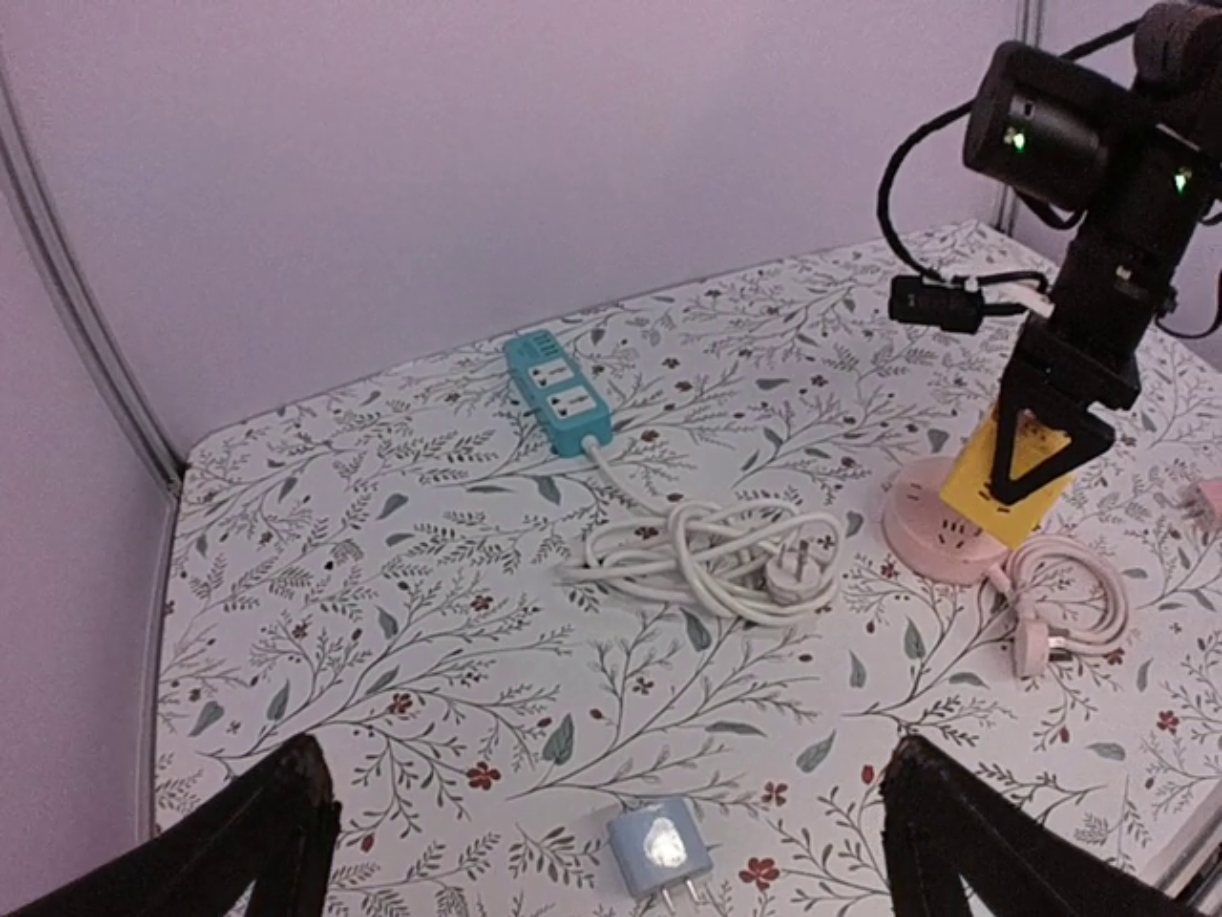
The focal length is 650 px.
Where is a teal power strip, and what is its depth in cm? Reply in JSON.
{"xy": [569, 409], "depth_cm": 53.3}
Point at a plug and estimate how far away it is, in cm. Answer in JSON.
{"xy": [659, 851], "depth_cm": 27.5}
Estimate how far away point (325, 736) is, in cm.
36.0
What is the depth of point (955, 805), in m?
0.070
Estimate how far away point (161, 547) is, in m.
0.534
